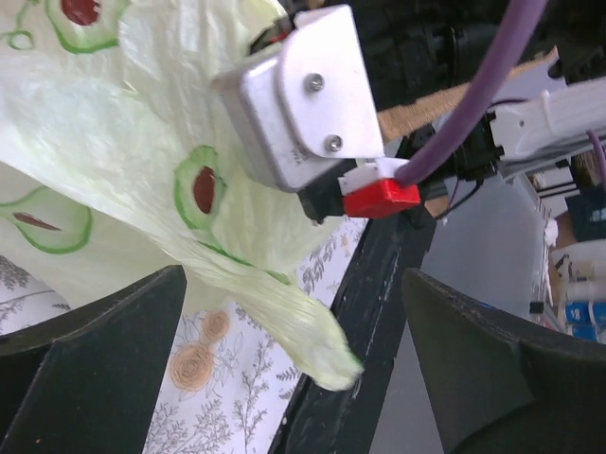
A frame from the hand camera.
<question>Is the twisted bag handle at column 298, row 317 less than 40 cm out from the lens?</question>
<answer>Yes.</answer>
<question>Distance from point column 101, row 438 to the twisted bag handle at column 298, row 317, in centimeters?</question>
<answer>10.8 cm.</answer>
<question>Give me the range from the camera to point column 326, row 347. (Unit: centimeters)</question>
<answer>19.3 cm.</answer>
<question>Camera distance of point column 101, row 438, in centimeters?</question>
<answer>8.8 cm.</answer>
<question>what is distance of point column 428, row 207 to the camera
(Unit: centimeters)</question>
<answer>59.7 cm.</answer>
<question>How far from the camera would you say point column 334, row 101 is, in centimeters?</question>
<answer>11.5 cm.</answer>
